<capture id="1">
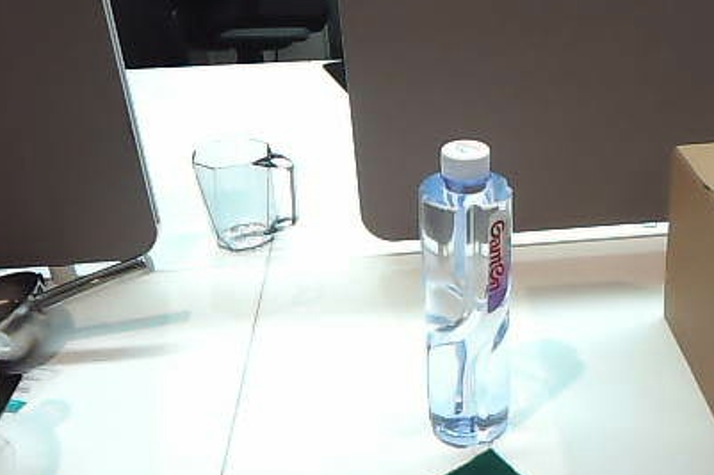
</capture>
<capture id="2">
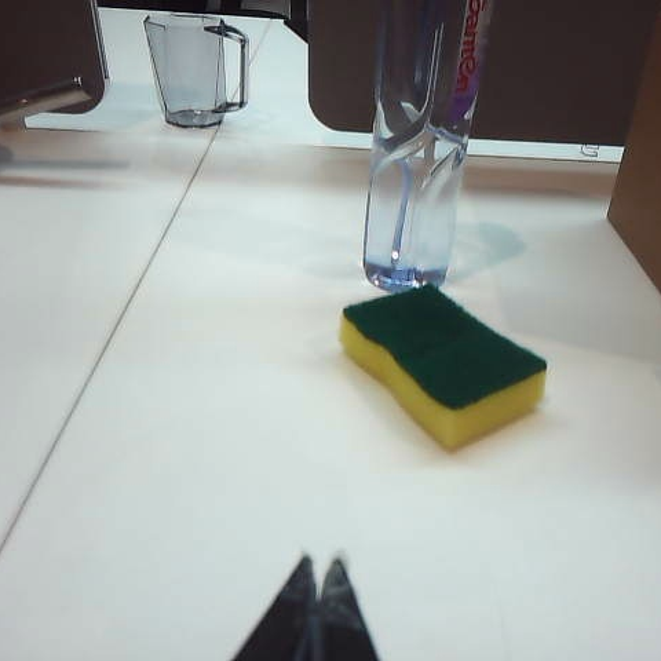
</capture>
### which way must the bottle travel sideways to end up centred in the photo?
Left

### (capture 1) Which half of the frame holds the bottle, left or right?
Right

